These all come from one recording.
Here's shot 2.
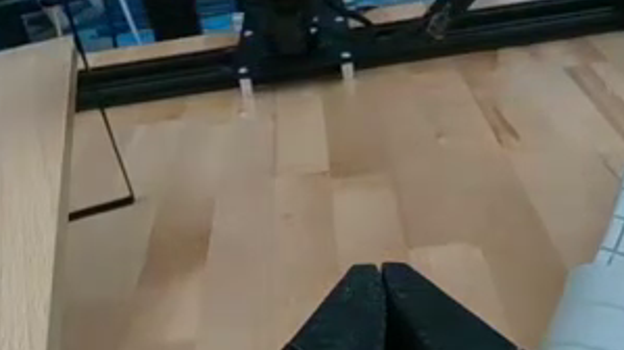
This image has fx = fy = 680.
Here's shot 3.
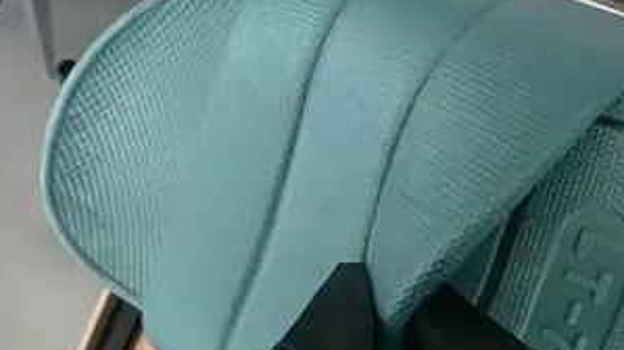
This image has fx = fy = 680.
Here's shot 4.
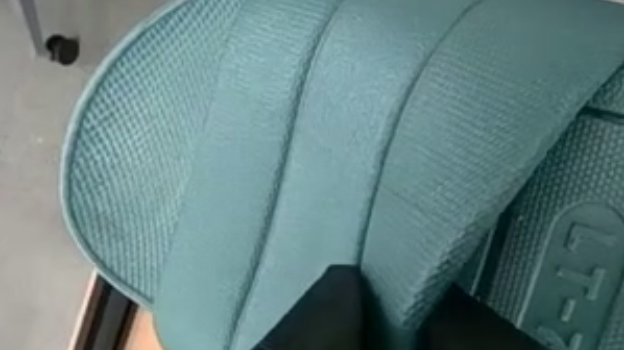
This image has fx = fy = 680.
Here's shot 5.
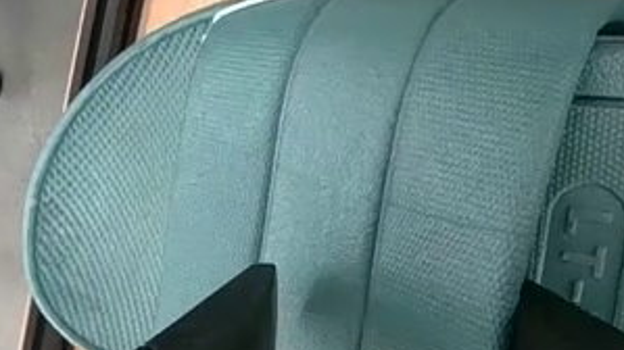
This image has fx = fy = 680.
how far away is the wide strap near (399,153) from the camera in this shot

3.9 inches.

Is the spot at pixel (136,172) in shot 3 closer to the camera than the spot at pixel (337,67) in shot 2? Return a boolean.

True

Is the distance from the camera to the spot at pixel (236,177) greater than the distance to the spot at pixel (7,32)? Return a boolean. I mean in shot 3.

False

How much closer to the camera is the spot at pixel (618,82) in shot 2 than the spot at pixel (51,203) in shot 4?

34.3 inches.

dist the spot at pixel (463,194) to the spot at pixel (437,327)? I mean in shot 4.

0.8 inches.

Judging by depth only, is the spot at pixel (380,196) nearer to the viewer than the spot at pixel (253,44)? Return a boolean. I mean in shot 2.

True

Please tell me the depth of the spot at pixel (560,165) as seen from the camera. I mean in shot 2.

20.5 inches.

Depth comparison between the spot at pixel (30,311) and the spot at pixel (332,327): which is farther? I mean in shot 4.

The spot at pixel (30,311).

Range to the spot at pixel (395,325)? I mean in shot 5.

3.9 inches.

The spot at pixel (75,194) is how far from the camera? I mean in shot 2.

23.0 inches.

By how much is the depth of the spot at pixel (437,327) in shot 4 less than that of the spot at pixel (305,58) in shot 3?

1.4 inches.

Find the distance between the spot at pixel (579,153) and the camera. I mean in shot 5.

3.7 inches.

